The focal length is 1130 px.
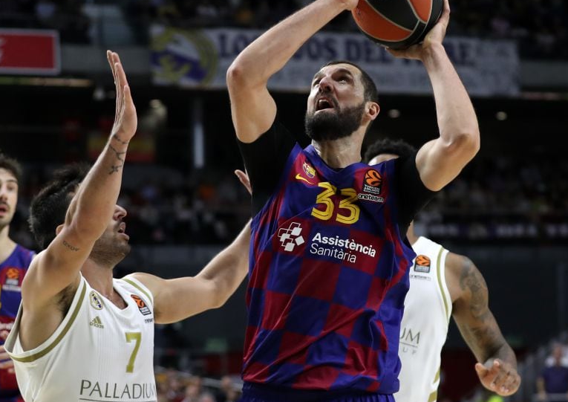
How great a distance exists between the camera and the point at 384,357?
4.24m

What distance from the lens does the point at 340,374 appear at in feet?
13.5

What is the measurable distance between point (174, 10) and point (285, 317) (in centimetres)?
2392

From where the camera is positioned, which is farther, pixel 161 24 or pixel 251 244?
pixel 161 24

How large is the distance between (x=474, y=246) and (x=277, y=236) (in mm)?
22995

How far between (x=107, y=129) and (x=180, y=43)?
564cm

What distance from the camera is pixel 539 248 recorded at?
27377 millimetres

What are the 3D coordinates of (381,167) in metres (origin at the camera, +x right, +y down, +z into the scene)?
(0.38, -0.13, 4.43)

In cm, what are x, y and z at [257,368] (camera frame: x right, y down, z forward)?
(-10, 62, 420)

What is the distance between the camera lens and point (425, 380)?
5761 mm

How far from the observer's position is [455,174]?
13.7 feet

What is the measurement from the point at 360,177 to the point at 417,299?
5.58 feet

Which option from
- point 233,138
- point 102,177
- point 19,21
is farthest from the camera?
point 233,138

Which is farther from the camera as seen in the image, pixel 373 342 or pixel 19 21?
pixel 19 21

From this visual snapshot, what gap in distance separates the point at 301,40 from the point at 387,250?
33.3 inches

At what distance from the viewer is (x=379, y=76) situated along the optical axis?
26939mm

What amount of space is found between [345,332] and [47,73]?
73.5 feet

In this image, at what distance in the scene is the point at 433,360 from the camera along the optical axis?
583cm

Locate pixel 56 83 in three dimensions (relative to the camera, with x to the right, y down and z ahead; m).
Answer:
(-5.78, -2.98, 28.60)

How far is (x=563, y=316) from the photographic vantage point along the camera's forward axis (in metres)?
27.4

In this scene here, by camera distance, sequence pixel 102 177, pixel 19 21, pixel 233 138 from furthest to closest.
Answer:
pixel 233 138
pixel 19 21
pixel 102 177

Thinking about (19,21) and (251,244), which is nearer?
(251,244)

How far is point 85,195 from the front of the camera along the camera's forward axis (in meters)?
4.12
